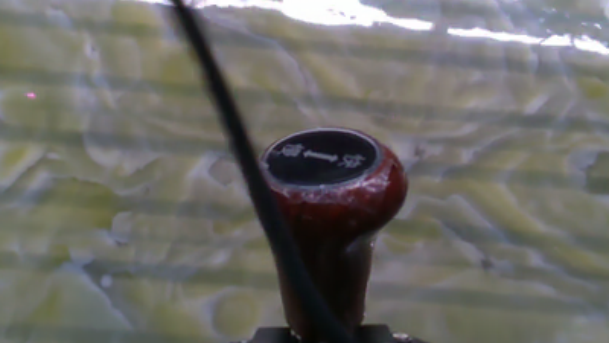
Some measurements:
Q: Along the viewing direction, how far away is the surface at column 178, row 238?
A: 42.6 centimeters.
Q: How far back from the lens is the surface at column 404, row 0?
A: 47.6 centimeters.
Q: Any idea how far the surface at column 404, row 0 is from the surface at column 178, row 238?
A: 22.3 centimeters.
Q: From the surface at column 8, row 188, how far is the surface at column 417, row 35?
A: 28.2 centimeters.
